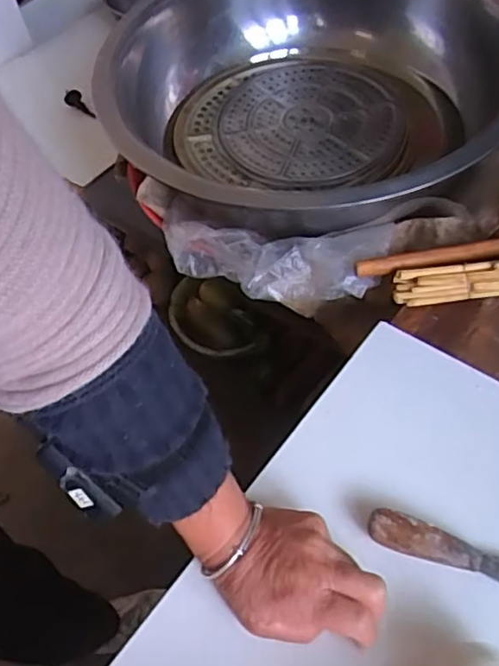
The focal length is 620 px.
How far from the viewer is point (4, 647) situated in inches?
36.65

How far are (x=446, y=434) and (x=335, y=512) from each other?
12.1 centimetres

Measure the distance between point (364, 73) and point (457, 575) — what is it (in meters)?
0.744

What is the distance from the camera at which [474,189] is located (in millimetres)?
743

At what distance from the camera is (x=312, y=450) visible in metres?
0.520

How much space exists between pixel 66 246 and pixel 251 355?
1089 mm

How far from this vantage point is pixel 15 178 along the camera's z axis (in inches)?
9.82

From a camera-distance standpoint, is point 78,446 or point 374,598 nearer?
point 78,446

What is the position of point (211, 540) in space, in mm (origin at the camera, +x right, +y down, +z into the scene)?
(-26, 141, 425)

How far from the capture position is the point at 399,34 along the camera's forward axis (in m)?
0.884

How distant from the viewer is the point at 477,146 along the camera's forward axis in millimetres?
620

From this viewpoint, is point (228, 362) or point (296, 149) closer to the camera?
point (296, 149)

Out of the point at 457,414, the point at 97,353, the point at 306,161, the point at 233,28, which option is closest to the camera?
the point at 97,353

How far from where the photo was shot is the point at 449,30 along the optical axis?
855mm

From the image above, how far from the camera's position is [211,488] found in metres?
0.397

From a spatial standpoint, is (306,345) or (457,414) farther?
(306,345)

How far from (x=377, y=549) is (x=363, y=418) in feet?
0.372

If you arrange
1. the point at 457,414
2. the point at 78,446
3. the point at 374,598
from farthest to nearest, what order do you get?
the point at 457,414
the point at 374,598
the point at 78,446

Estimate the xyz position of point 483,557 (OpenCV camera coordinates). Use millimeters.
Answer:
(169, 161, 441)

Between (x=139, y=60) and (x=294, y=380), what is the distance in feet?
2.420

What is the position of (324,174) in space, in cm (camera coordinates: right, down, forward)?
(10.0, -21.3, 81.5)

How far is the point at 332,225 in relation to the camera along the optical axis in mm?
686

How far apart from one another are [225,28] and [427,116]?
0.335m
